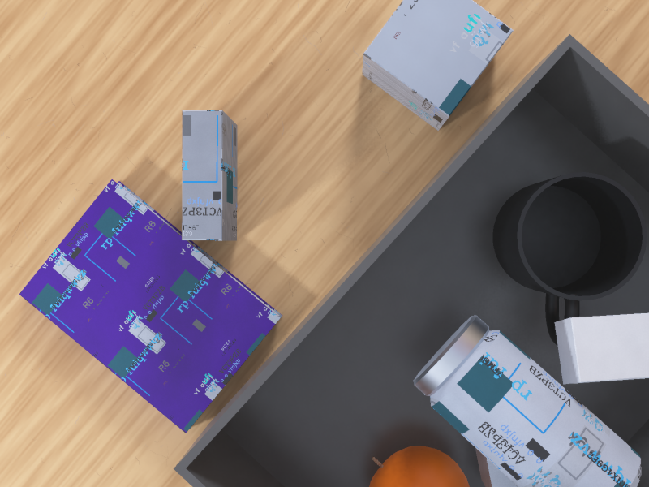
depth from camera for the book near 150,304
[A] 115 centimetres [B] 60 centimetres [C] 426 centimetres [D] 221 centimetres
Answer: B
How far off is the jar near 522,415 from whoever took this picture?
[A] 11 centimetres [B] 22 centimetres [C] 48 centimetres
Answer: C
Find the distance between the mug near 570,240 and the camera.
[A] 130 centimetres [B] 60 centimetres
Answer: B
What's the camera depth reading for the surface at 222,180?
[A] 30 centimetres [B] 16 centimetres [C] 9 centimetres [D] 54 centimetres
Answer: D
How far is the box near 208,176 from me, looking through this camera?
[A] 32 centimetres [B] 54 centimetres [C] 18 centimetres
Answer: B
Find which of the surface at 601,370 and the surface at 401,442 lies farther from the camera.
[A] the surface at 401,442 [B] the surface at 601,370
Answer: A
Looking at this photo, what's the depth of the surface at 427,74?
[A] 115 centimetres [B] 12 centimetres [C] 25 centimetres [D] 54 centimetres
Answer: D
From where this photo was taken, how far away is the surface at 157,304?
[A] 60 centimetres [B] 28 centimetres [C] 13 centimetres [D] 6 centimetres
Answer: A
